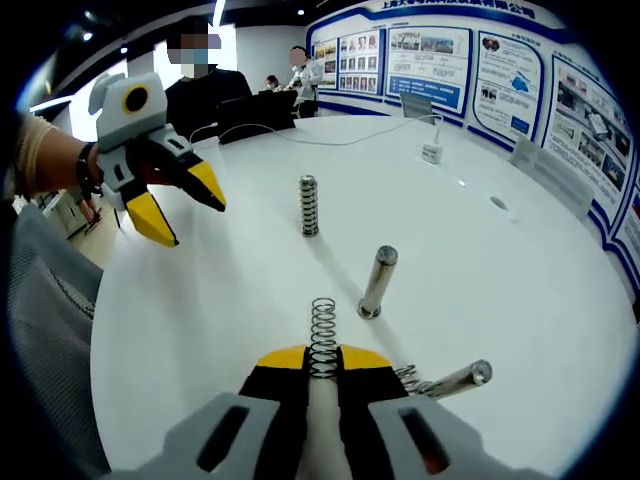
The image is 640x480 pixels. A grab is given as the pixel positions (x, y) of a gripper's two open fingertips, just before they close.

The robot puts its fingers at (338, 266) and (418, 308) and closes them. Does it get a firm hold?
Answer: Yes

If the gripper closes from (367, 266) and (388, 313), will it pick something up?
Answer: Yes

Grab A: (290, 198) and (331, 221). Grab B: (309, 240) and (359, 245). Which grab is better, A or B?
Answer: A

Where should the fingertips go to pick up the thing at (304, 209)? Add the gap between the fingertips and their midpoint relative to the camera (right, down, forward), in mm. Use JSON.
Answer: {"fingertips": [[287, 210], [330, 208]], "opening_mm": 37, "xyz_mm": [-13, -34, 182]}

